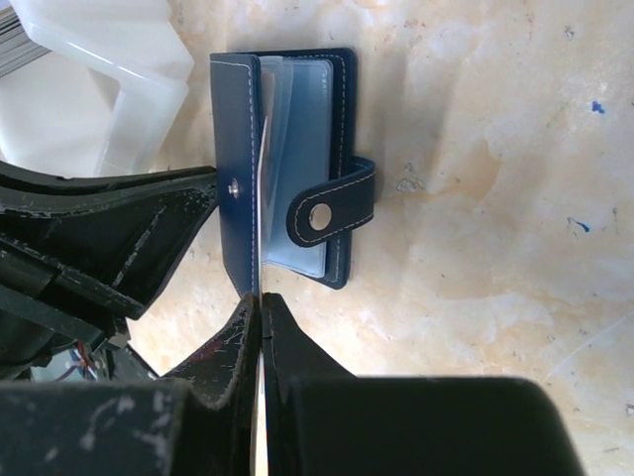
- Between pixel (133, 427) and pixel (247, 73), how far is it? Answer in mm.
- Just about 131 mm.
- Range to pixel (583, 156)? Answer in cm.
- 13.0 cm, roughly.
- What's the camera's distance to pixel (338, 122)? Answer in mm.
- That's 165 mm.
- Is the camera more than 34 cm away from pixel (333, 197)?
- nope
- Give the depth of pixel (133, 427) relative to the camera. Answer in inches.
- About 1.2 in from the camera.
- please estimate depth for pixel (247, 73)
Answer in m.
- Depth: 0.141 m.
